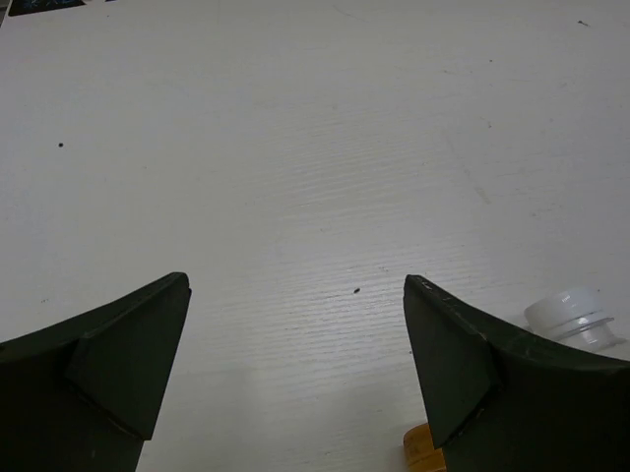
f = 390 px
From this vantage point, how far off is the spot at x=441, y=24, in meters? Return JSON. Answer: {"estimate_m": 0.318}
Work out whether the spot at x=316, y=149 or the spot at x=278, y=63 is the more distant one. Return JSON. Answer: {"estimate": "spot at x=278, y=63"}
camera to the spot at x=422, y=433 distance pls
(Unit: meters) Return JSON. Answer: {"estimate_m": 0.161}
